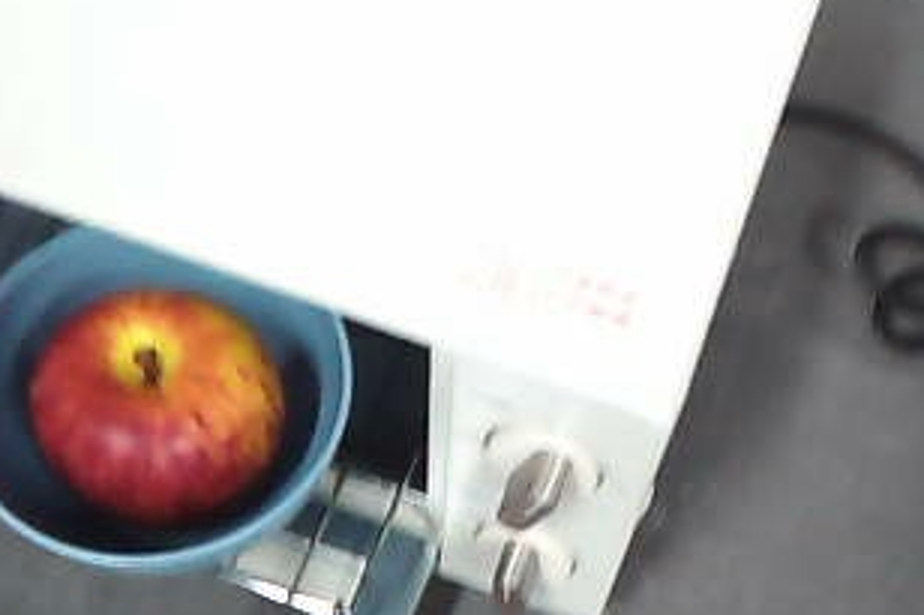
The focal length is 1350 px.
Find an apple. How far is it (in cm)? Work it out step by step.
Pixel: (151, 388)
Endpoints: (84, 307), (228, 499)
Apparent size = sqrt((228 - 84)**2 + (499 - 307)**2) = 240 px
Actual size ~ 7.4 cm
Depth = focal length * actual size / apparent size = 1350 * 7.4 / 240 = 41.6 cm
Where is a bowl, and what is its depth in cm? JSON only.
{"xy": [85, 262], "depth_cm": 43.5}
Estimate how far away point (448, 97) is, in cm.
39.3
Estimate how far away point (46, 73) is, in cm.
37.8
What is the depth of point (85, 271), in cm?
43.6
